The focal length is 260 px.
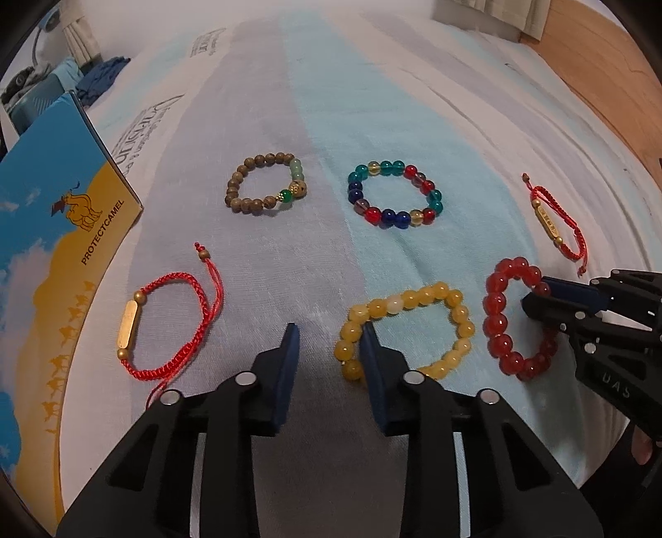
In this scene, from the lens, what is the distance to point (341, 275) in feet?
0.445

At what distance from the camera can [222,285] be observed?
0.130 metres

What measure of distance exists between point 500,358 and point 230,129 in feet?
0.958

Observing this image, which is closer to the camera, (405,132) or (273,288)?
(273,288)

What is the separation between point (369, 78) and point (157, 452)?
0.418 meters

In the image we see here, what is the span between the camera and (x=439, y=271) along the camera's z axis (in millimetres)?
139

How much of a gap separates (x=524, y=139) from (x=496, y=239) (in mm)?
211

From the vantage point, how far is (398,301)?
5.03 inches

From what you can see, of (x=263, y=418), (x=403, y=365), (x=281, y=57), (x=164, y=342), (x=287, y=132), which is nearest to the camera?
(x=263, y=418)

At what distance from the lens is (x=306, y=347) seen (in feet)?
0.386

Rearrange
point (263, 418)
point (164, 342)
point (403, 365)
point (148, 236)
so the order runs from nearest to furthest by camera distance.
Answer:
point (263, 418), point (403, 365), point (164, 342), point (148, 236)

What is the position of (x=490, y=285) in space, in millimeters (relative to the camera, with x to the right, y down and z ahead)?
(98, 10, 134)

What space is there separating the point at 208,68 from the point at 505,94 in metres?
0.615

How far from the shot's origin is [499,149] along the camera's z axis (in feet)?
0.664

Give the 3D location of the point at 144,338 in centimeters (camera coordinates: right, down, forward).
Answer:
(-10.5, 3.9, 11.2)

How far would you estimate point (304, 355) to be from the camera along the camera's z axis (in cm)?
11.6

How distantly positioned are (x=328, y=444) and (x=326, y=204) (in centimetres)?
13.6

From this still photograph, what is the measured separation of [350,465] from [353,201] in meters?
0.150

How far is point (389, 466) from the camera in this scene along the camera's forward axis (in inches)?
3.60

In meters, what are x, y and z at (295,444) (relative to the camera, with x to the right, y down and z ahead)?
(-0.016, 0.081, 0.096)

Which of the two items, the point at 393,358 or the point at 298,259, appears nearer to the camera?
the point at 393,358

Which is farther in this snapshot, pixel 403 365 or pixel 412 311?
pixel 412 311

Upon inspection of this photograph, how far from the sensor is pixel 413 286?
0.134 m
